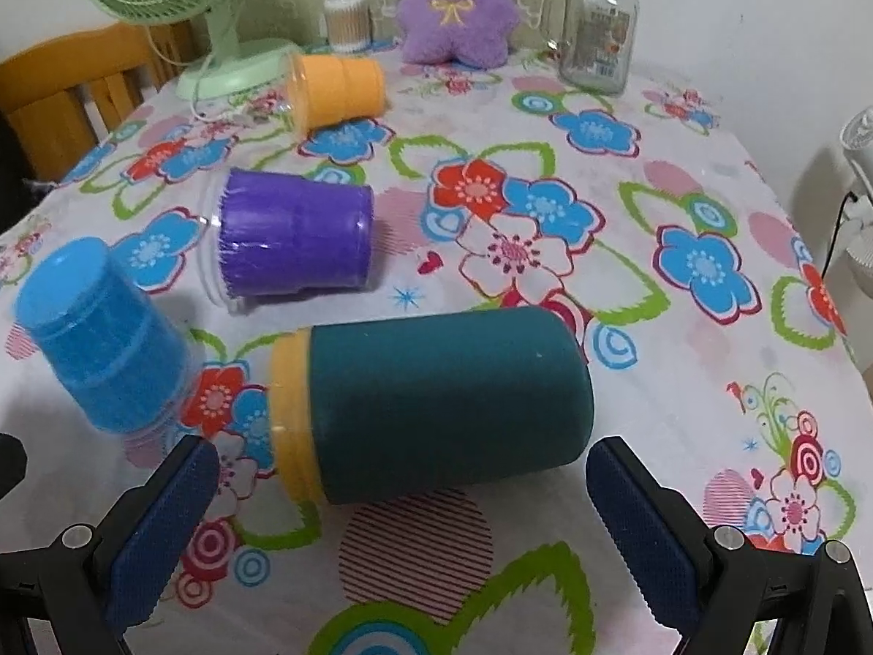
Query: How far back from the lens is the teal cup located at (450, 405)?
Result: around 13.7 cm
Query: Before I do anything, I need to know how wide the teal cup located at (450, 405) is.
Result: around 5.9 cm
